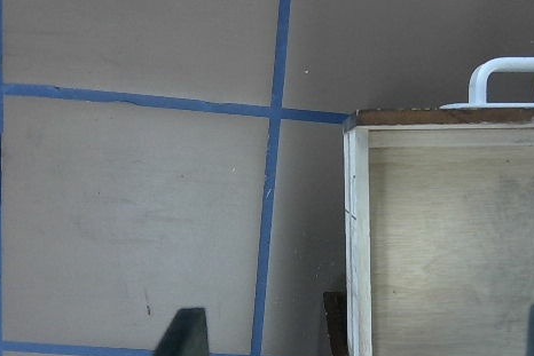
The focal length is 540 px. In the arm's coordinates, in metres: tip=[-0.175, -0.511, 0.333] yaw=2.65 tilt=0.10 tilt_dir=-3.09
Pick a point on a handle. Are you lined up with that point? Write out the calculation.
Handle: at (504, 63)
Spot straight below the gripper: (317, 168)
Offset right in the image: about 0.114 m
Offset up in the image: about 0.083 m
Image right, in the arm's axes = (cos(yaw), sin(yaw)) = (cos(2.65), sin(2.65)) = (-0.882, 0.472)
Image up, in the arm's axes = (-sin(yaw), cos(yaw)) = (-0.472, -0.882)
Move = offset right * image right + offset up * image up = 0.114 * (-0.882, 0.472) + 0.083 * (-0.472, -0.882) = (-0.140, -0.019) m
Target = tip + move = (-0.175, -0.511) + (-0.140, -0.019) = (-0.315, -0.530) m
Length of the move = sqrt((-0.140)^2 + (-0.019)^2) = 0.141 m
Lined up (within 0.02 m)? 0.141 >= 0.02, so no
